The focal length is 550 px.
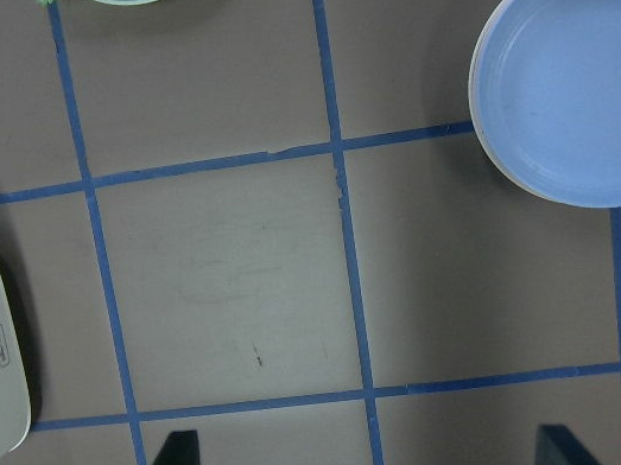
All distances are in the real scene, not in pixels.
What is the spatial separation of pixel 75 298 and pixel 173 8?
0.960 feet

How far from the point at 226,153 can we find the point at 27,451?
1.242 ft

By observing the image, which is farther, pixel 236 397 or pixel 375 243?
pixel 236 397

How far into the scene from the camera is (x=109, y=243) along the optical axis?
21.17 inches

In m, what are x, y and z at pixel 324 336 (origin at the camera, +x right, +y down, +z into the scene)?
(0.014, 0.100, 0.529)

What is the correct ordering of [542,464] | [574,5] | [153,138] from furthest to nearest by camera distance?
[153,138]
[574,5]
[542,464]

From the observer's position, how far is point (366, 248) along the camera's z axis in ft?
1.686

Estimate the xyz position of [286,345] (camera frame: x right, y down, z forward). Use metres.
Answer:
(-0.023, 0.110, 0.534)

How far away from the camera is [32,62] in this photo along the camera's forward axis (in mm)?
521

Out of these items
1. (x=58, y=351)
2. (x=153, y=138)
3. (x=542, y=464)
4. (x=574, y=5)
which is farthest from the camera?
(x=58, y=351)

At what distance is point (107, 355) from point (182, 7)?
34.2 cm

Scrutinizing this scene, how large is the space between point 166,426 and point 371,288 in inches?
9.92

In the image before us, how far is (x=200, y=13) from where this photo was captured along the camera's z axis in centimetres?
50.0

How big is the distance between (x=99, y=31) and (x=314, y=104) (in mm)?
209

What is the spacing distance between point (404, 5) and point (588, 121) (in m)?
0.188

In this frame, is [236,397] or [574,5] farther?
[236,397]

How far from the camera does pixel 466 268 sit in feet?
1.663

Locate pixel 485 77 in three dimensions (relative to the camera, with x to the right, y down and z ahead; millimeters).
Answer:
(147, -130, 463)

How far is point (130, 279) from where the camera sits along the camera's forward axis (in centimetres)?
54.0

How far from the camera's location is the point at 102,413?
0.563m

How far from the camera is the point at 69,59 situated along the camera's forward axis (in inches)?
20.38

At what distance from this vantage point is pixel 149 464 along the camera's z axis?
565mm

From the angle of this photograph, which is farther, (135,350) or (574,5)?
(135,350)
